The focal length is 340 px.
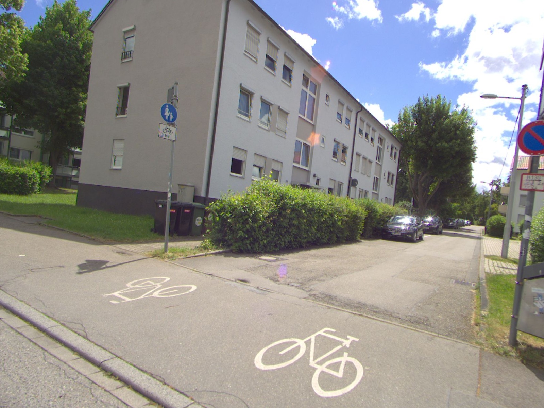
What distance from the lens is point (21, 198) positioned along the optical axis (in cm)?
1799

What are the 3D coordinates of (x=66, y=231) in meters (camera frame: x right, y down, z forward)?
(-5.50, 0.70, 9.18)

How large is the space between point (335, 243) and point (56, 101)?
81.3ft

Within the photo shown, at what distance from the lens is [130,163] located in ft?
52.9

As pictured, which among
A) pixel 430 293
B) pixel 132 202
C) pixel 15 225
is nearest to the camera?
pixel 430 293

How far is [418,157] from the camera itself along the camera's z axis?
3779cm

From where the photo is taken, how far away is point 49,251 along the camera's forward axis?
680cm

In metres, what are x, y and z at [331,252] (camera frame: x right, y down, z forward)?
(2.01, 1.56, 11.18)

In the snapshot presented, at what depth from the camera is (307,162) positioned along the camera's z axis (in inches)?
806

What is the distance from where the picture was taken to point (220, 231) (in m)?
9.47

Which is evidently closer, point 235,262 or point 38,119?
point 235,262

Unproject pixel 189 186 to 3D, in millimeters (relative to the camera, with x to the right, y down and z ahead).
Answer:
(-3194, -639, 13145)

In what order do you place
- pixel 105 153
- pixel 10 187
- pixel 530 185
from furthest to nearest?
pixel 530 185, pixel 10 187, pixel 105 153

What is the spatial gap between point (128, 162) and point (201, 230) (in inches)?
280

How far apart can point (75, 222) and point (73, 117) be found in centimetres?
2115

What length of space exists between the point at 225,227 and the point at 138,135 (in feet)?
28.8

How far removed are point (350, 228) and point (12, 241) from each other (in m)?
12.3

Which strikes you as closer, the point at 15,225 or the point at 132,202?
the point at 15,225

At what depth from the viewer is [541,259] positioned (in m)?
6.86

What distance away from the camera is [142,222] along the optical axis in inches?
478

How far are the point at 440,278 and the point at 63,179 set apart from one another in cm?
4375

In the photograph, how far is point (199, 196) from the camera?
1340cm
